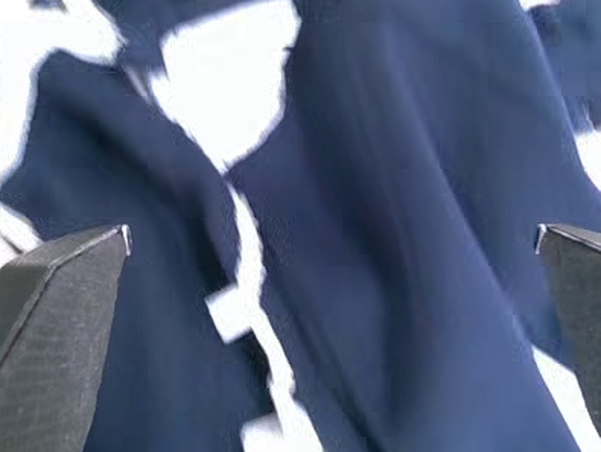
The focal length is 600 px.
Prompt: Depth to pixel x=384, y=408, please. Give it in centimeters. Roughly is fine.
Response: Around 16 centimeters

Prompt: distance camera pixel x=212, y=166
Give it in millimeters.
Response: Around 196 millimeters

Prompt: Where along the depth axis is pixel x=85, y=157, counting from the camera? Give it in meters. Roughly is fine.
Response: Around 0.20 meters

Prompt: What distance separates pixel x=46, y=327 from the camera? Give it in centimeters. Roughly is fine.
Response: Around 7 centimeters

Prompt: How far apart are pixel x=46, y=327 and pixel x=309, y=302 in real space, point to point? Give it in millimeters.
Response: Around 116 millimeters

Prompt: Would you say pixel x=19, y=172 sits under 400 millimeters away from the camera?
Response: Yes

